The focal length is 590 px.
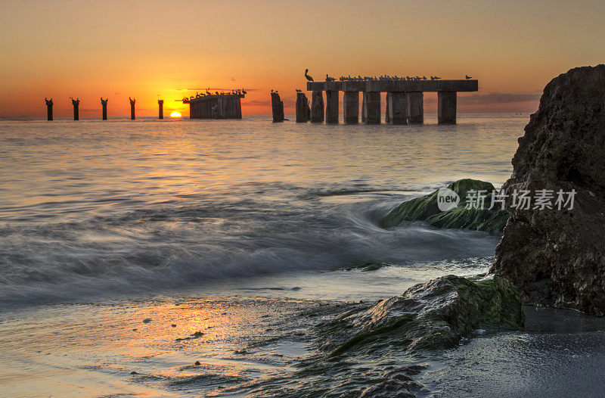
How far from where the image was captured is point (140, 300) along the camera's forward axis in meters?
5.02

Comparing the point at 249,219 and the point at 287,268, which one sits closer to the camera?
the point at 287,268

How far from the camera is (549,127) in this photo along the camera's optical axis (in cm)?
426

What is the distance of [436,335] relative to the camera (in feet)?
9.50

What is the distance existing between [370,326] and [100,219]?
6679 mm

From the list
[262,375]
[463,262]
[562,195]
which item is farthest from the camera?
[463,262]

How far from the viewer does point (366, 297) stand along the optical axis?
4.61 m

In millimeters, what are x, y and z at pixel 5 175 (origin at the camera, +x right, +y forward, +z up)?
(-8150, 16156, 654)

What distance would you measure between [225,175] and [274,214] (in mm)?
7337

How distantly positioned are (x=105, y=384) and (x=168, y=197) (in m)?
8.88

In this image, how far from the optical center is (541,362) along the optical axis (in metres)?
2.69

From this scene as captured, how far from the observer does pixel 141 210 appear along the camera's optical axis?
990cm

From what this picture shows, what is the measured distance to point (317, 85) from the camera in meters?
61.8

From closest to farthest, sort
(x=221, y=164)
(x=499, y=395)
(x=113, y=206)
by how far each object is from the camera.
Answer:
(x=499, y=395) → (x=113, y=206) → (x=221, y=164)

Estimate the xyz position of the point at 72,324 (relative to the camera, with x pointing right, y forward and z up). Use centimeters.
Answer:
(-163, 415, -88)

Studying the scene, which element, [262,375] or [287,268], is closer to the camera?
[262,375]

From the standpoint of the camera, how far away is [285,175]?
1631 centimetres

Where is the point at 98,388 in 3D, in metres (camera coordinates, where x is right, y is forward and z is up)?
(-0.97, 2.79, -0.90)

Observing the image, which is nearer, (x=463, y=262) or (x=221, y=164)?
(x=463, y=262)

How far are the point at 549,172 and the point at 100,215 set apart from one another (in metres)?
7.20

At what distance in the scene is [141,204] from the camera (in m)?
10.6

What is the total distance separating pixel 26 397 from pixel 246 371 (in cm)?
101

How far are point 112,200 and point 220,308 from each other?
7423mm
